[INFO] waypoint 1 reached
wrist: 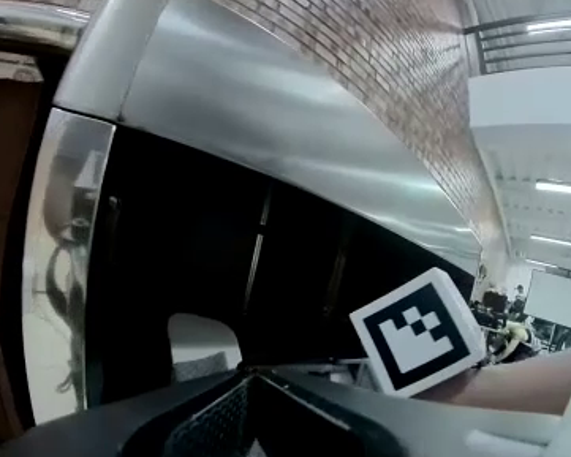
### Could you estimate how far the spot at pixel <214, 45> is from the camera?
Approx. 9.7 cm.

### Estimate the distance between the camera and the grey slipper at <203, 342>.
Approx. 31.1 cm.

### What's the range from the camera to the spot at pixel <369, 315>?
Approx. 15.1 cm.

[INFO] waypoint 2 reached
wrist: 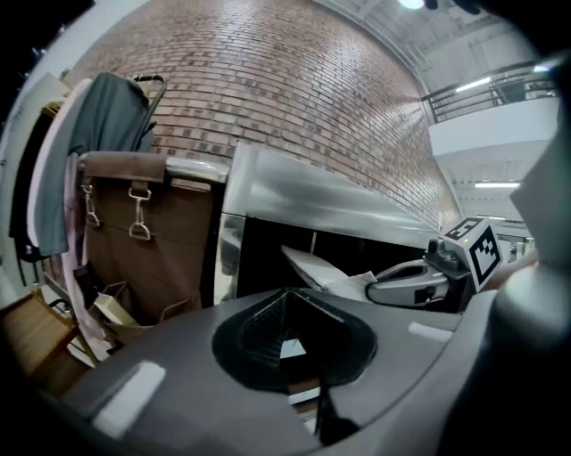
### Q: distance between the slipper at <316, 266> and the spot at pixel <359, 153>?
Approx. 96.2 cm.

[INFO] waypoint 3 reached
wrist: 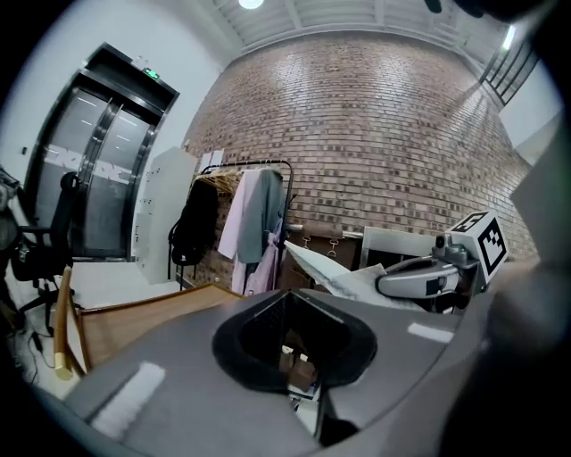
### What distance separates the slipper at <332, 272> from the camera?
Approx. 18.4 cm.

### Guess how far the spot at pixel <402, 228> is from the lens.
Approx. 79.1 cm.

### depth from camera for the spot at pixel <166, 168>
Approx. 126.2 cm.

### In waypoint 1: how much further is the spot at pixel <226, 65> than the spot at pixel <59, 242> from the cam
Approx. 3.8 cm.

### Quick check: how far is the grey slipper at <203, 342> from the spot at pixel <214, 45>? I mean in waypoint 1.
Approx. 34.6 cm.

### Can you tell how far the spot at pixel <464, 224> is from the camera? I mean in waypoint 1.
Approx. 36.3 cm.

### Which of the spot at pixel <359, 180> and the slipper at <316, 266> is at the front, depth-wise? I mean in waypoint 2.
The slipper at <316, 266>.

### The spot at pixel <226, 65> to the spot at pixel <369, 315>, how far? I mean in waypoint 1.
Approx. 16.6 cm.

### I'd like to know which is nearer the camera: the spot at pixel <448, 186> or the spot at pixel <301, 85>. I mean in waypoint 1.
The spot at pixel <301, 85>.

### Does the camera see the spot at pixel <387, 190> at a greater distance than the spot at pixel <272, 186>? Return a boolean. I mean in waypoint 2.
True

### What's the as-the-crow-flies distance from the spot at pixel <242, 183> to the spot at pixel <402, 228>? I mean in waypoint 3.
Approx. 112.1 cm.

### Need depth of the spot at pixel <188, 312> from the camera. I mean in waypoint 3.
Approx. 38.9 cm.

